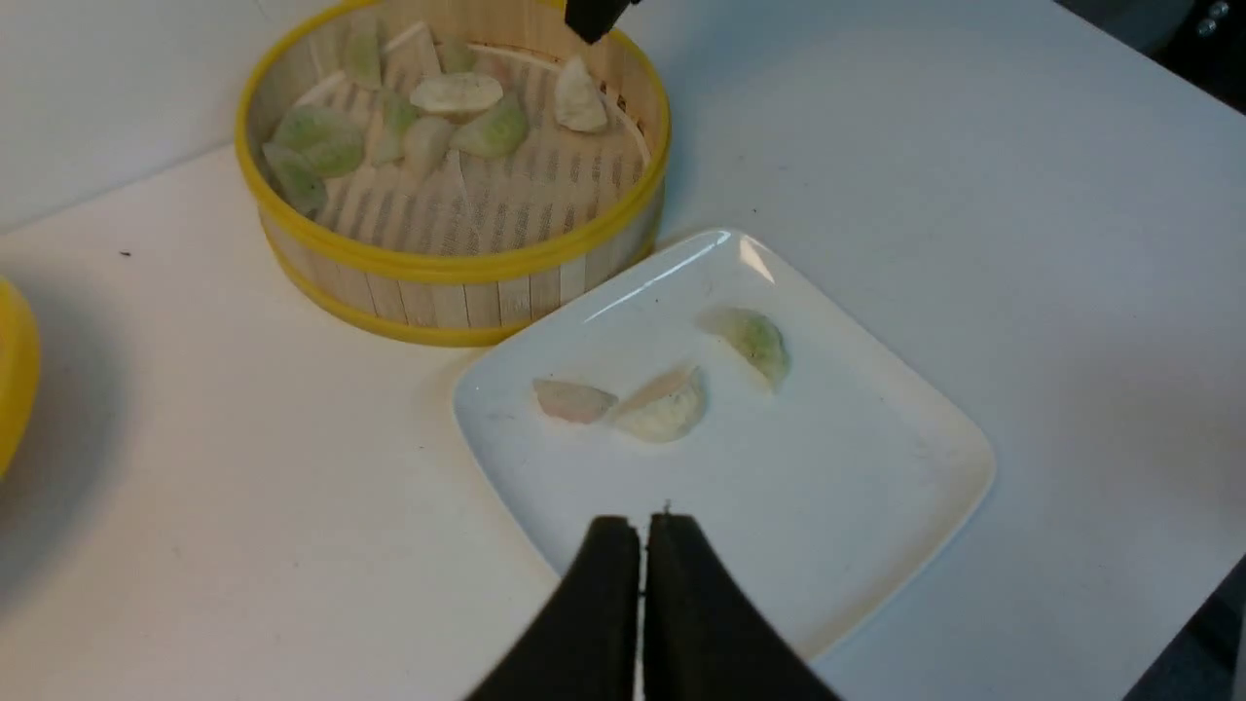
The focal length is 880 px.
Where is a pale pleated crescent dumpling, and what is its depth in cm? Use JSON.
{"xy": [659, 415], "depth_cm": 48.7}
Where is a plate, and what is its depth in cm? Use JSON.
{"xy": [828, 473], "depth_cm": 48.7}
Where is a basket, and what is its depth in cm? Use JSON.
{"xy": [443, 259], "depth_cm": 47.2}
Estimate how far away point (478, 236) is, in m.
0.541
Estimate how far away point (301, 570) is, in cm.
43.5
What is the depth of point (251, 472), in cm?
46.5
